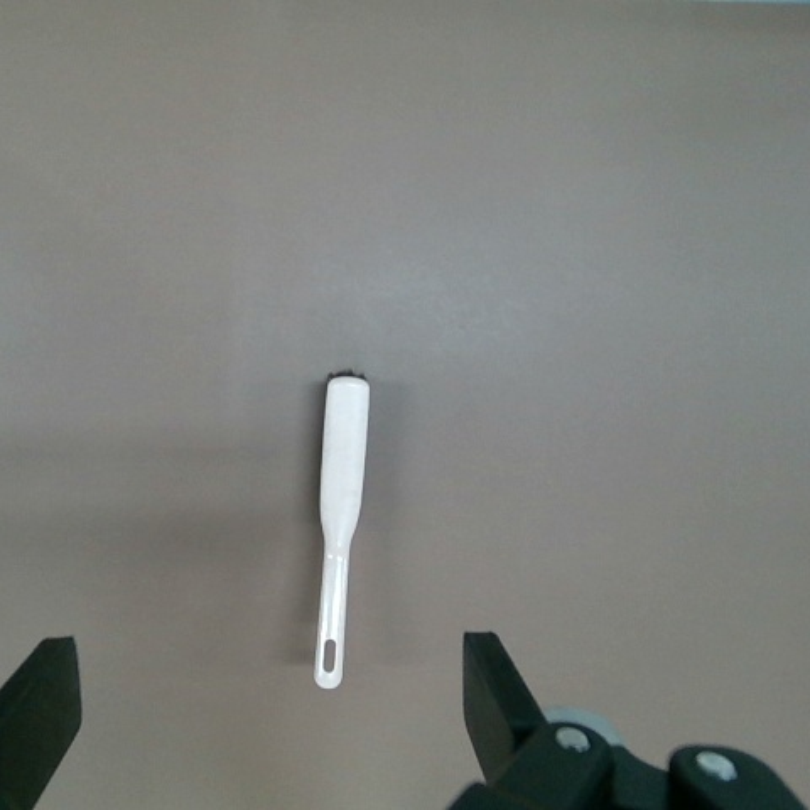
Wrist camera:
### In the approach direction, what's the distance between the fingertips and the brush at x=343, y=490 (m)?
0.434 metres ahead.

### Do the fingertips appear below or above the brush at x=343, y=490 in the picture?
The fingertips appear below the brush at x=343, y=490 in the picture.

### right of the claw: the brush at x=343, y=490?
yes

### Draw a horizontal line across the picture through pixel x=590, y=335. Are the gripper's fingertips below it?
Yes.

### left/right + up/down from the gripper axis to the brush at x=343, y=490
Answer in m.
It's 0.041 metres right and 0.067 metres down.

